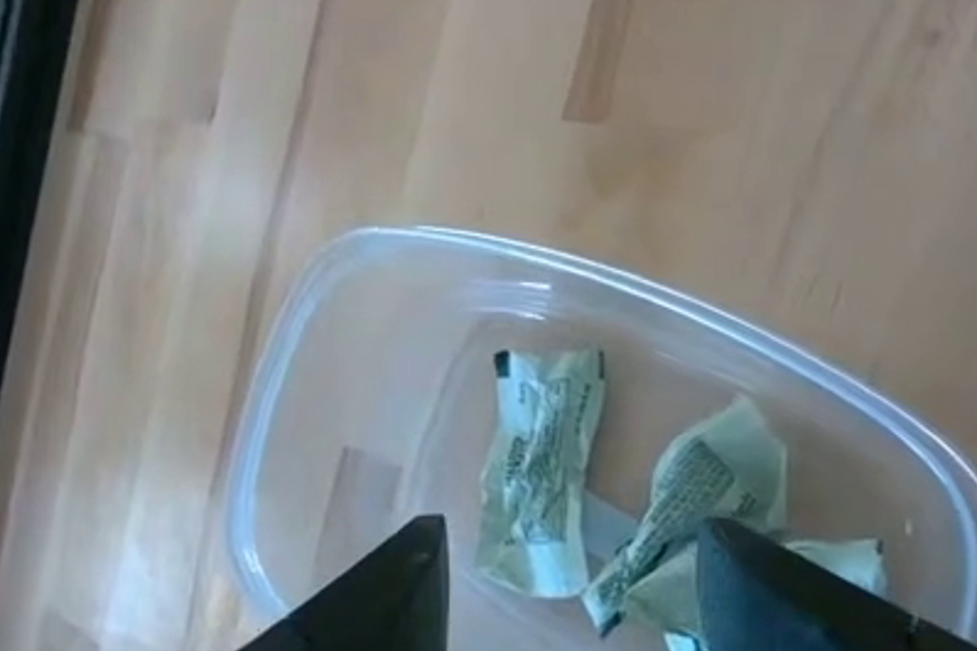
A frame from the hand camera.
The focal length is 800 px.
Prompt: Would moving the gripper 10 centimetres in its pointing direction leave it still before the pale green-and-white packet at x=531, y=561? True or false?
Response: false

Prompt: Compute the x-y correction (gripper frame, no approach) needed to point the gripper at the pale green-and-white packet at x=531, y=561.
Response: left by 0.4 centimetres, then down by 3.8 centimetres

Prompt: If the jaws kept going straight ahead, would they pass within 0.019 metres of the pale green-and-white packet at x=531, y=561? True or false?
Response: false

